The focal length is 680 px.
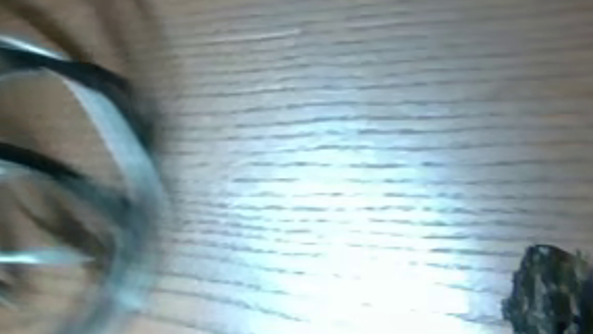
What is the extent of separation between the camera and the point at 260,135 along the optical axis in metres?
0.24

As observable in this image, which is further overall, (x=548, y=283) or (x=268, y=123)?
(x=268, y=123)

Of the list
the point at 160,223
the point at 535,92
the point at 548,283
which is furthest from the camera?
the point at 160,223

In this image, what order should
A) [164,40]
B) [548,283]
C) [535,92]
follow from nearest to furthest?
[548,283] < [535,92] < [164,40]

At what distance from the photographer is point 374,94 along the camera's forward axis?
0.23 m

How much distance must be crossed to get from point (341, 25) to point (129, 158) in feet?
0.32

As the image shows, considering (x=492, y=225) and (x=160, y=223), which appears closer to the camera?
(x=492, y=225)

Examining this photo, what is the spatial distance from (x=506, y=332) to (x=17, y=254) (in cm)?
20.0

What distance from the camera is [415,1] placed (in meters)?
0.21

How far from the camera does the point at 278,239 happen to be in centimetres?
25.7

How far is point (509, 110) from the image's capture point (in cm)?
21.9

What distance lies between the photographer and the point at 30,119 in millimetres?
265

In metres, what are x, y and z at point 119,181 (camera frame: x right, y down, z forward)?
(-0.071, 0.006, 0.266)

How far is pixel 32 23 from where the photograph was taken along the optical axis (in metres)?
0.25

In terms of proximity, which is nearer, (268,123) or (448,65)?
(448,65)

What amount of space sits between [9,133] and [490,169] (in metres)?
0.19

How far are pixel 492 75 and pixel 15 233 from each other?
0.680 feet

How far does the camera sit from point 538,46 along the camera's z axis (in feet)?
0.69

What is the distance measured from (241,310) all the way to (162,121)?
0.08 metres

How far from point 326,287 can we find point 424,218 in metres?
0.05

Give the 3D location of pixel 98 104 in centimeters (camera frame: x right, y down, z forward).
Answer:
(-7.7, -2.4, 25.4)

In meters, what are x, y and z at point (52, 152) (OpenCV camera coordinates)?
(-0.101, -0.005, 0.268)

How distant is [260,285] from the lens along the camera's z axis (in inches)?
10.51
